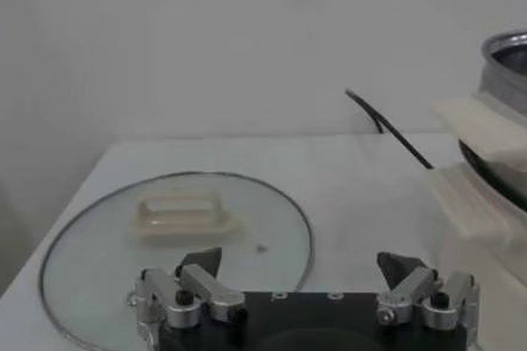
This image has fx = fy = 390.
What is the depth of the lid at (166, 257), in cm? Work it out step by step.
Actual size: about 28.3 cm
Endpoints: (46, 311), (293, 201)
Apparent size = sqrt((293 - 46)^2 + (311 - 201)^2) = 270 px
Depth = focal length * actual size / apparent size = 390 * 28.3 / 270 = 40.9 cm
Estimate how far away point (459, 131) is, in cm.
24.6
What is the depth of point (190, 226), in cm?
40.2
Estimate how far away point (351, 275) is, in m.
0.397
